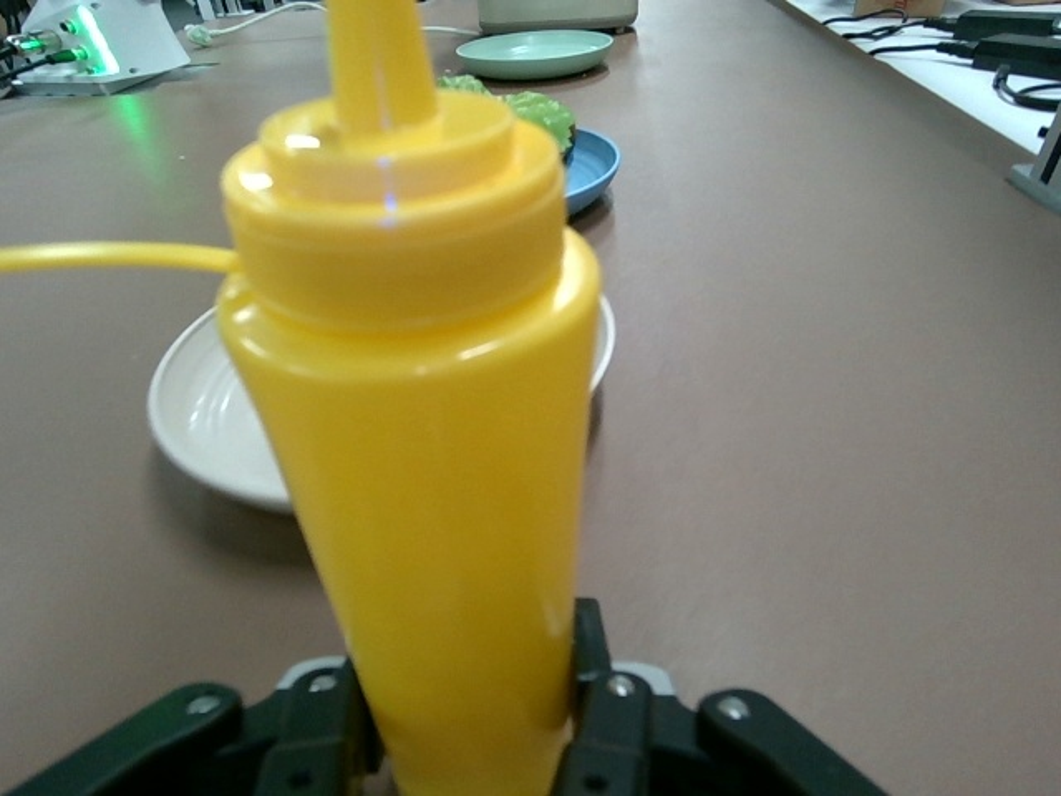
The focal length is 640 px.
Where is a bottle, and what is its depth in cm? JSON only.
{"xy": [406, 305], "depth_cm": 6.5}
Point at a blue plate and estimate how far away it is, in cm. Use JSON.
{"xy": [594, 158], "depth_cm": 49.2}
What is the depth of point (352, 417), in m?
0.068
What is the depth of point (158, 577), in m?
0.219
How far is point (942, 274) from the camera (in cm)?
35.3
